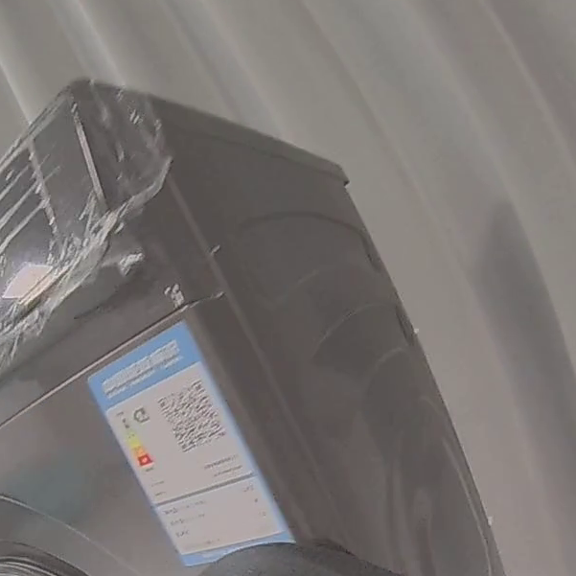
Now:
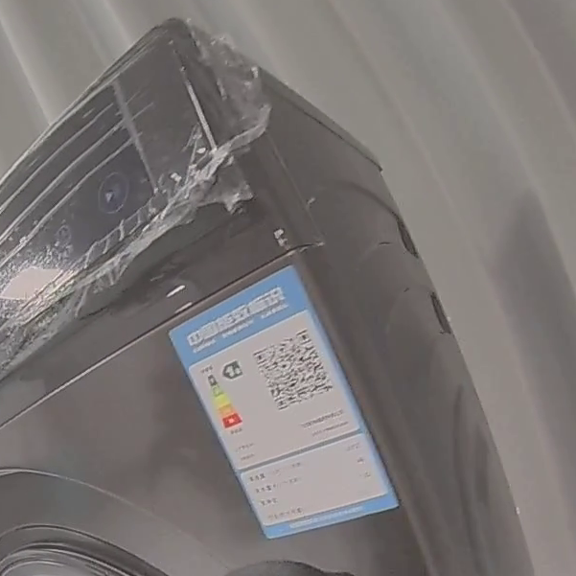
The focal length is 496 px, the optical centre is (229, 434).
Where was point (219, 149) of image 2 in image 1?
[111, 214]
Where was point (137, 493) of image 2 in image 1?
[77, 518]
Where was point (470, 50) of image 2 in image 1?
[442, 55]
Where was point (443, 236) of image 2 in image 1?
[420, 243]
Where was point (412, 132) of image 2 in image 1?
[389, 139]
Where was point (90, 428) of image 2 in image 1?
[34, 459]
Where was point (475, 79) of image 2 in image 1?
[448, 84]
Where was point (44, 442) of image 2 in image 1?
out of view
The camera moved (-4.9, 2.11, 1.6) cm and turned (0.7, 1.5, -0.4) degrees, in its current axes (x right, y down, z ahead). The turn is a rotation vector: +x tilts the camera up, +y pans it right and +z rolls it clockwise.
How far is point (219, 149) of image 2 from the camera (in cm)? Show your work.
In image 1: (111, 214)
Lens distortion: too large to triangulate
Depth ≈ 17.5 cm
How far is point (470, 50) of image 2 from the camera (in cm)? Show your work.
In image 1: (442, 55)
Lens distortion: too large to triangulate
Depth ≈ 49.5 cm
